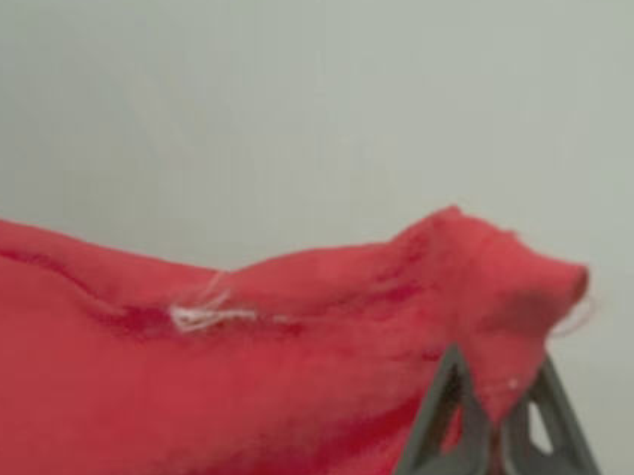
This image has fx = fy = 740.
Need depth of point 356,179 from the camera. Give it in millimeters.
Maybe 527 mm.

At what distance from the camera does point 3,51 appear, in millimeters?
651 mm from the camera.

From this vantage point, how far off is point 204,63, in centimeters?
Somewhere near 58.3 cm.

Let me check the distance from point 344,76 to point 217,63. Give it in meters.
0.103 m

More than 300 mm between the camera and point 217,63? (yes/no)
yes

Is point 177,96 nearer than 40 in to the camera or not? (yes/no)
yes

